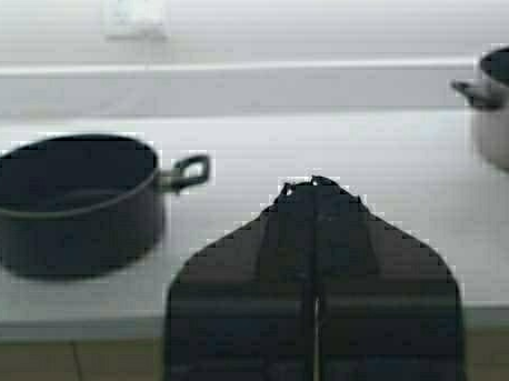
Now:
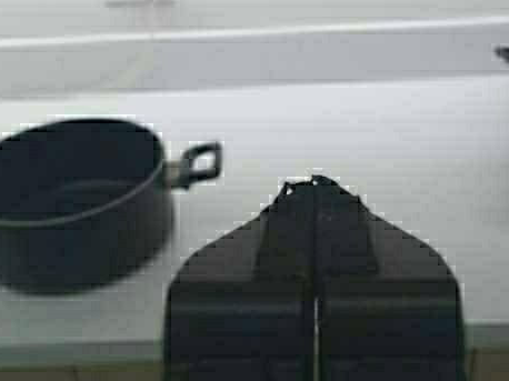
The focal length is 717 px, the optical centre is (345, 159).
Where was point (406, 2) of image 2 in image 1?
[375, 42]
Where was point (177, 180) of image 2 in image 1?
[168, 186]
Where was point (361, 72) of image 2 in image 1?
[335, 104]
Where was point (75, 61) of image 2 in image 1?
[76, 89]
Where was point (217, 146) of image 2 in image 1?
[206, 156]
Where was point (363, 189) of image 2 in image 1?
hidden
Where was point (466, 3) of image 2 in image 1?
[428, 45]
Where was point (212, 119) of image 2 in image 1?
[200, 141]
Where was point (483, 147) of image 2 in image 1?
[441, 169]
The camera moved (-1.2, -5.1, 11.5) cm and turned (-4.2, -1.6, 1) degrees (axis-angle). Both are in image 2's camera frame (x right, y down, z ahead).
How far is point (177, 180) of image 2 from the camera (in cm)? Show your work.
In image 1: (168, 186)
Lens distortion: small
With the camera's turn undone = (168, 186) rotated by (4.2, 1.6, -1) degrees = (189, 136)
Shift in y = 136 − 180 = -44 px
Pixels from centre = 136 − 159 = -23 px
Depth = (focal length × move down − pixels from centre × move ahead) / shift = (717 × (-5.1) − (-23) × 11.5) / (-44) = (-3656.7 − (-264.5)) / (-44) = -3392.2 / (-44) = 77.1 cm
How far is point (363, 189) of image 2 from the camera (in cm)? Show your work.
In image 1: hidden, so can't triangulate
Depth ≈ 86.5 cm
